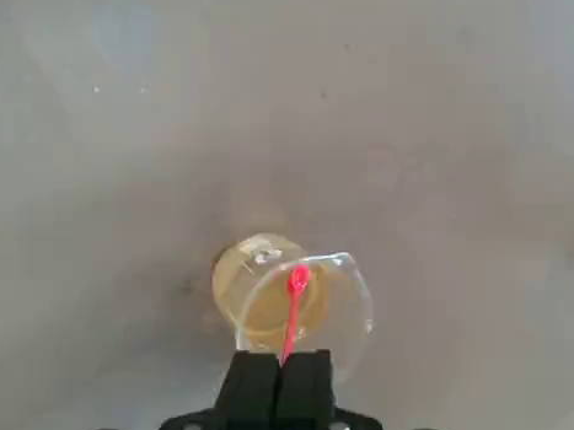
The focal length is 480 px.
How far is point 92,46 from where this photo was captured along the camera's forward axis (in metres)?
0.28

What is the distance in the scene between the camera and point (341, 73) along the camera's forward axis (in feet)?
1.09

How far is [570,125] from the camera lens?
40.4cm

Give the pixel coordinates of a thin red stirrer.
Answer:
(293, 308)

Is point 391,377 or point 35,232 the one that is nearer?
point 35,232

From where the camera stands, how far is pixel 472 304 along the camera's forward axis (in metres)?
0.40

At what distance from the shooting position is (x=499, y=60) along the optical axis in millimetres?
371

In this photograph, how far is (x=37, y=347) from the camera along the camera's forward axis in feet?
0.98

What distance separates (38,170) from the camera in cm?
28.5

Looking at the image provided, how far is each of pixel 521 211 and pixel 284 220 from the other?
0.22 metres

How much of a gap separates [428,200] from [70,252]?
258mm

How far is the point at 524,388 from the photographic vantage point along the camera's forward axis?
43.9 cm

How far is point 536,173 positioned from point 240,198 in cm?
26.0

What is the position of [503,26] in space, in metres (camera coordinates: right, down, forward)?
(0.170, -0.149, 0.367)

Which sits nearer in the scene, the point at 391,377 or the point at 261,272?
the point at 261,272

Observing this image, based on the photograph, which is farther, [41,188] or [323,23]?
[323,23]

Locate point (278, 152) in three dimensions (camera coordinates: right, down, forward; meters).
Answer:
(-0.005, -0.042, 0.328)

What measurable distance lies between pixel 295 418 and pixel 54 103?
250mm
